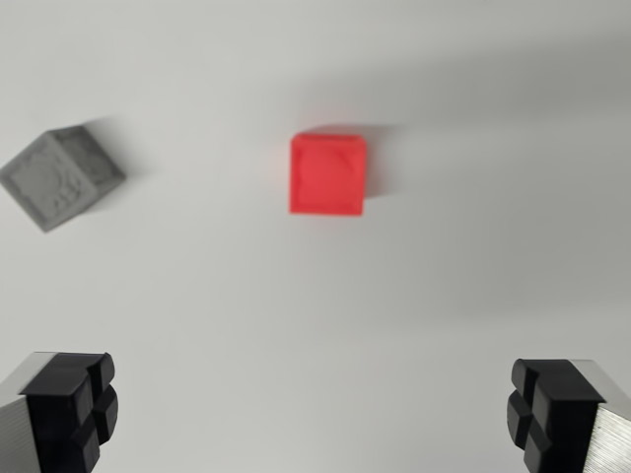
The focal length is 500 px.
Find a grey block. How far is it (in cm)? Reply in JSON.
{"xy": [64, 171], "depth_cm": 36.0}
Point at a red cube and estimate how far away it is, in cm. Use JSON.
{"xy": [327, 162], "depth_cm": 35.4}
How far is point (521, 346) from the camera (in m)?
0.450
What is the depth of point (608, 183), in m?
0.407
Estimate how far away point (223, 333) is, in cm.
45.1
